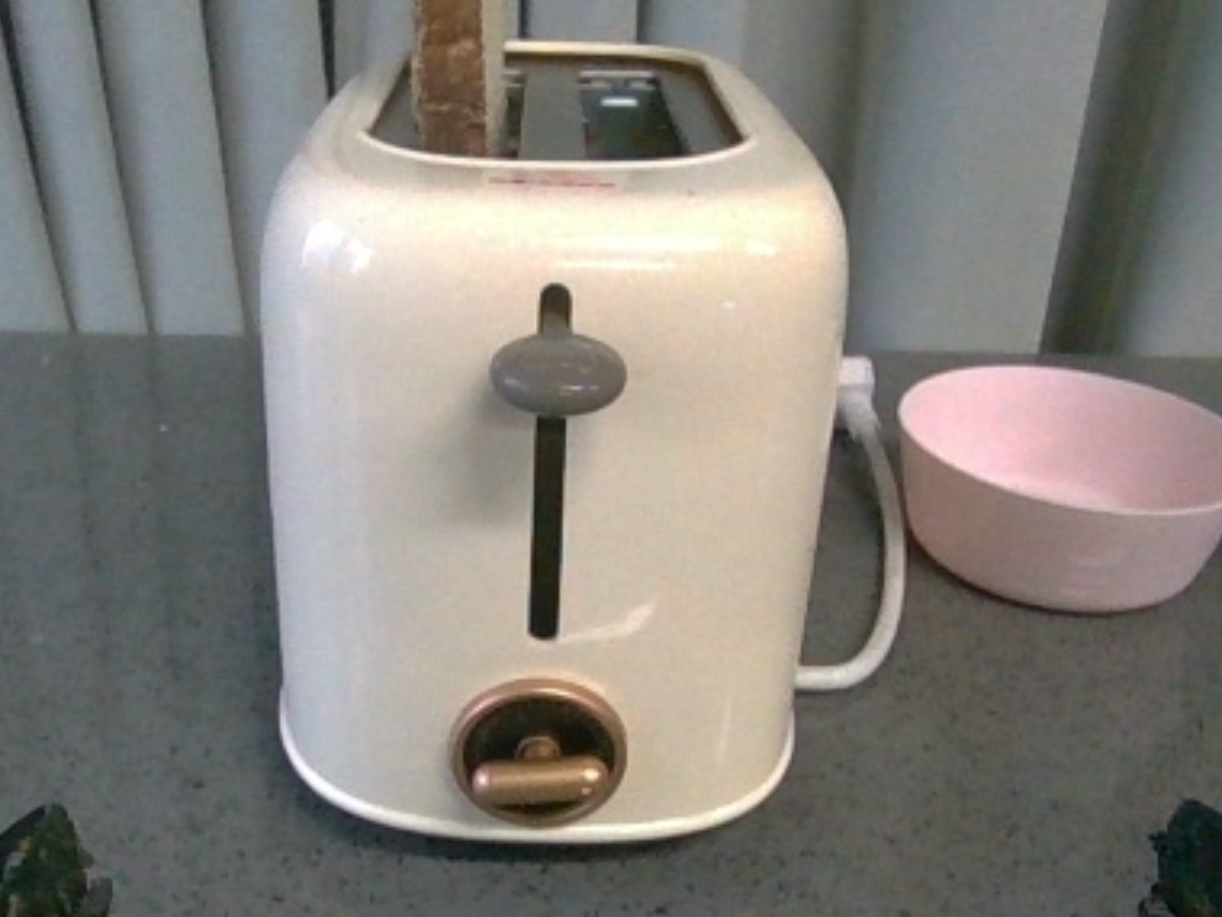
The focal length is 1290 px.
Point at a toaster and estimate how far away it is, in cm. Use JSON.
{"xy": [554, 358], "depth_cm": 22.4}
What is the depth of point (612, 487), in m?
0.257
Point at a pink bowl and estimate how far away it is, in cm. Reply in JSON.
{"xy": [1069, 526], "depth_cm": 39.5}
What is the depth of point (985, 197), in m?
0.593
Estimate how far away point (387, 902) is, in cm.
30.4
